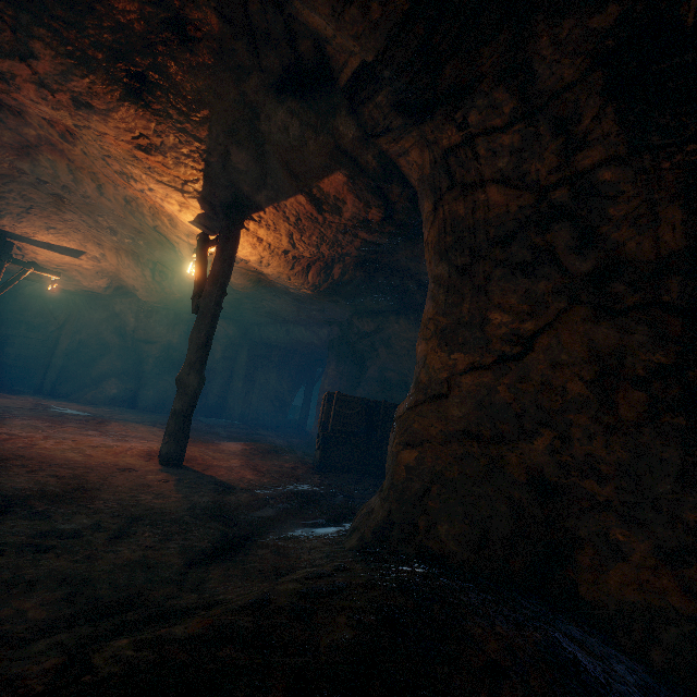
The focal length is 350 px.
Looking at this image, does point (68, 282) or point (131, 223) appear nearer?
point (131, 223)

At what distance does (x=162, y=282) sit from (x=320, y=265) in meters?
7.05

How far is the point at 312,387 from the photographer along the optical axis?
21859mm

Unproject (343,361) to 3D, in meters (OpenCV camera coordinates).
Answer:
(-0.21, 0.54, 15.06)

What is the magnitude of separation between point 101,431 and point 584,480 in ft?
27.8

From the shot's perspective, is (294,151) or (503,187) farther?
(294,151)

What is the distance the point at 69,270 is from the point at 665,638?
17.1 m

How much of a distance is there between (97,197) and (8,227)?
3963 mm

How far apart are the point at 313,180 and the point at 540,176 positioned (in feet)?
11.2

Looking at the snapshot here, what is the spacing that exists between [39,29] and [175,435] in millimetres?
5248

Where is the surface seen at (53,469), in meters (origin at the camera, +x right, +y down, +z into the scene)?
(-3.48, 1.43, 4.12)

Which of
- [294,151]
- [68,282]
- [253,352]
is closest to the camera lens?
[294,151]

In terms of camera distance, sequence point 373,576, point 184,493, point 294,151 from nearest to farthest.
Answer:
point 373,576 < point 184,493 < point 294,151

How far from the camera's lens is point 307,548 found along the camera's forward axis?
2.96m

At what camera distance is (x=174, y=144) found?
17.5 ft

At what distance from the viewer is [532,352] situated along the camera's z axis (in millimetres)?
3125

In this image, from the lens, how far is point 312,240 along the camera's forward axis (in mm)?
7328

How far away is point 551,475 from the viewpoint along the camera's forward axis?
9.52ft

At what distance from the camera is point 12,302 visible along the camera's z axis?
16.6 meters

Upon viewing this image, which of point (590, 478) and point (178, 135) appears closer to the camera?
point (590, 478)

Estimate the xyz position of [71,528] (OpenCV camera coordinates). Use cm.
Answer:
(-217, 141, 273)

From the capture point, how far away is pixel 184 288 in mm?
12727

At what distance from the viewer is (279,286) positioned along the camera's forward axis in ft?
37.2
